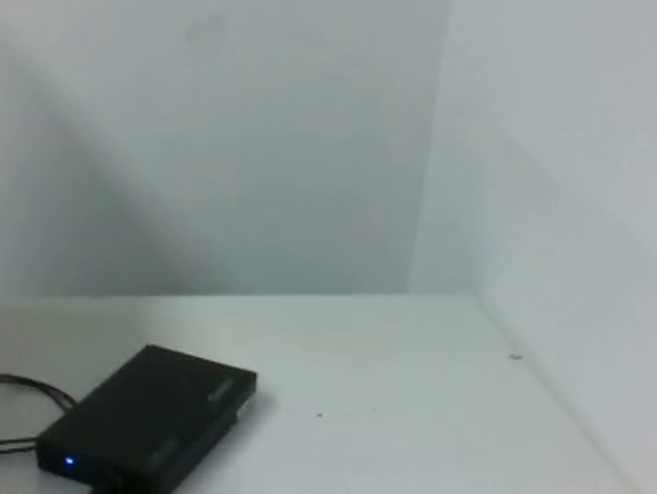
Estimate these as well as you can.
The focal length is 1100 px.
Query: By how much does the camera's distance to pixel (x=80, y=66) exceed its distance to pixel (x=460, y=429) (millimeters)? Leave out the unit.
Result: 257
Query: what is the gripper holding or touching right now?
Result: nothing that can be seen, no gripper in view
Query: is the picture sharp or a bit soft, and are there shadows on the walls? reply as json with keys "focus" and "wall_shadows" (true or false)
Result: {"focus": "a bit soft", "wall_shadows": true}
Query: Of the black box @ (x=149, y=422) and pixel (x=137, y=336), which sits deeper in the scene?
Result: pixel (x=137, y=336)
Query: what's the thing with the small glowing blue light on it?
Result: a flat black electronic box
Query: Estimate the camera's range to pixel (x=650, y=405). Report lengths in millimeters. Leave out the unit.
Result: 914
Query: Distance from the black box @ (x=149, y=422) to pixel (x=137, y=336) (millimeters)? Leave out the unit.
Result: 239
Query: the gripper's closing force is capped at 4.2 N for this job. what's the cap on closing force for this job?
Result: the closing force is capped at 4.2 N.
